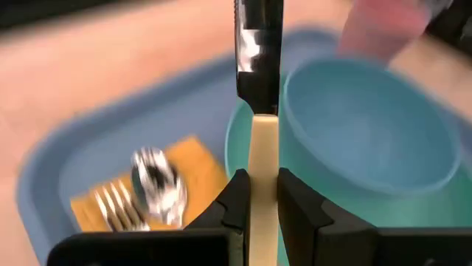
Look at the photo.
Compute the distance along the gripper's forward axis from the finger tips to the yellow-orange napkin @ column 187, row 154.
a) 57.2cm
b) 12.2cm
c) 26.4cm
b
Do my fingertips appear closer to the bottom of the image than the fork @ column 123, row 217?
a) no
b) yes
a
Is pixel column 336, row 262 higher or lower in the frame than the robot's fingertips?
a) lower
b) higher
a
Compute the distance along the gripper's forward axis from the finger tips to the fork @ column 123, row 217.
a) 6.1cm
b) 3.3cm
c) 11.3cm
a
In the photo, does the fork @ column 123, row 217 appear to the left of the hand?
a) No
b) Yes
b
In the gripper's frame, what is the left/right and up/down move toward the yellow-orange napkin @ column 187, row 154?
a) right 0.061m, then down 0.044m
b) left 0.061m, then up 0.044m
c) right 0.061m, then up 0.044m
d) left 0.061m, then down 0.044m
d
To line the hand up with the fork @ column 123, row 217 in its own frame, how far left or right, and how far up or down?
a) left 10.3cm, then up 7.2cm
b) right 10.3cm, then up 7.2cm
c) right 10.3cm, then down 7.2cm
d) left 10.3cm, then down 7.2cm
d
